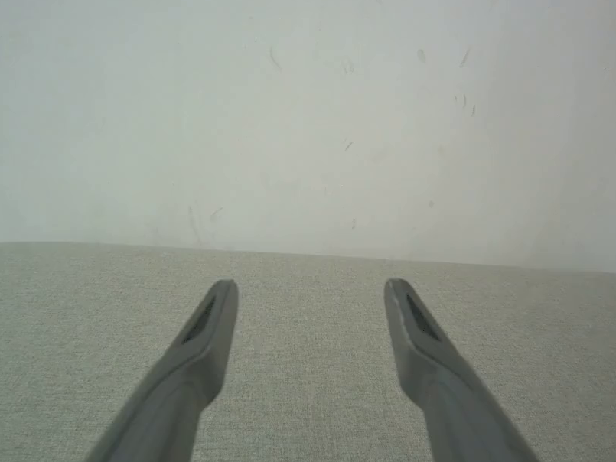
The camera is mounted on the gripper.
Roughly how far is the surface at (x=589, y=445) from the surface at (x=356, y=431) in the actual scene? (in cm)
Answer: 16.1 cm
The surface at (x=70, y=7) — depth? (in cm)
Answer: 46.2 cm
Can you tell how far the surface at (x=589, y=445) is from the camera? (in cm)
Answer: 24.0 cm
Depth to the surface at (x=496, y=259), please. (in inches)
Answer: 26.9 in
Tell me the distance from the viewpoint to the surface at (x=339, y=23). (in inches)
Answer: 19.1 in
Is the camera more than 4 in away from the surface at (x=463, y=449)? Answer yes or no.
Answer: no
